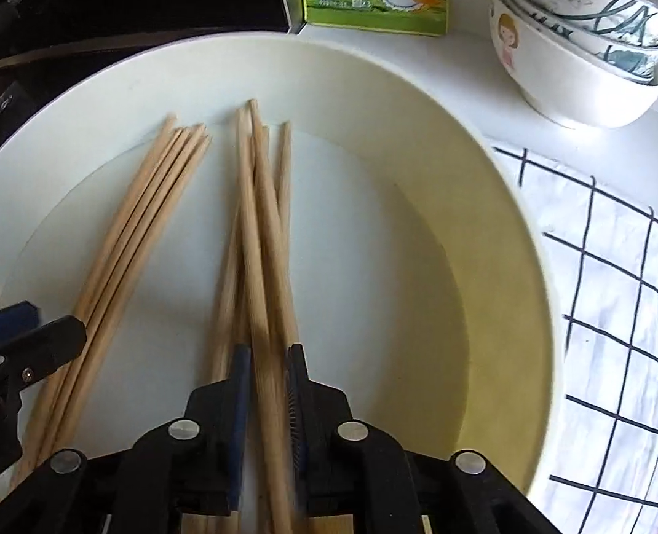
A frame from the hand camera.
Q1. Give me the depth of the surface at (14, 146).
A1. Approx. 15.4 cm.

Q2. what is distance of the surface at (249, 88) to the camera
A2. Approx. 18.1 cm.

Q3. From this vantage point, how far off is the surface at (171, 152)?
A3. Approx. 19.3 cm.

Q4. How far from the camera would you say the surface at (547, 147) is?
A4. Approx. 22.1 cm.

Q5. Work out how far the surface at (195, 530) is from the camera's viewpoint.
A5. Approx. 11.8 cm.

